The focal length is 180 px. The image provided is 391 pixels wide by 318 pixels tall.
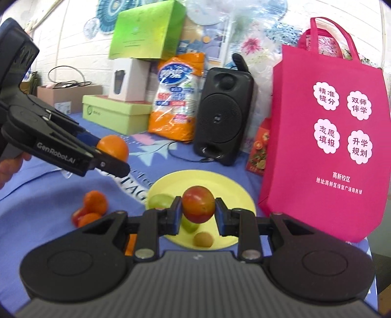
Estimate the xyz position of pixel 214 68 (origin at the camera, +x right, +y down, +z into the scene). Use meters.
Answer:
(0.042, -0.212, 0.401)

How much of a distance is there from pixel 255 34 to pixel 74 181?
0.579 m

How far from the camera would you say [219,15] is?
430 millimetres

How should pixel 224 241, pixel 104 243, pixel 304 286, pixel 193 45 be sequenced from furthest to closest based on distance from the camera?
1. pixel 193 45
2. pixel 224 241
3. pixel 104 243
4. pixel 304 286

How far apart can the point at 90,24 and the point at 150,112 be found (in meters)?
0.701

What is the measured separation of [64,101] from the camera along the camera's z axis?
574mm

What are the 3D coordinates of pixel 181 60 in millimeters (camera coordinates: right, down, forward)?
(-46, -287, 487)

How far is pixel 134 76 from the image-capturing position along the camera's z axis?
0.536 metres

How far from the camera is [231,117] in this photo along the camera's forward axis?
40.2cm

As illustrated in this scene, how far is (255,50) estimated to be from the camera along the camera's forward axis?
1.419ft

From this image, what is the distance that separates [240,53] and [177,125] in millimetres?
281

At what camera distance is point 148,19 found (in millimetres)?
446

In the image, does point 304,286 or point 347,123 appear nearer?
point 304,286

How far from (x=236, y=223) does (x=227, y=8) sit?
58.6 centimetres

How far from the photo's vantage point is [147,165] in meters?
0.393

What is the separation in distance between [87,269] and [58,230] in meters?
0.233

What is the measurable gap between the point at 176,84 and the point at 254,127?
26.3 cm

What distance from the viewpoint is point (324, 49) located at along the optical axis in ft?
1.094

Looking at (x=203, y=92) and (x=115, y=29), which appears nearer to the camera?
(x=203, y=92)

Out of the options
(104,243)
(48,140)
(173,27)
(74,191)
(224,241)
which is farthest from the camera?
(173,27)

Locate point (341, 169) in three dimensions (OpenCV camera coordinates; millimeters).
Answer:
(276, 23, 268)

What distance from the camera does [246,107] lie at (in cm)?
38.7

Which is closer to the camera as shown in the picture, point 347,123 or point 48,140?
point 48,140
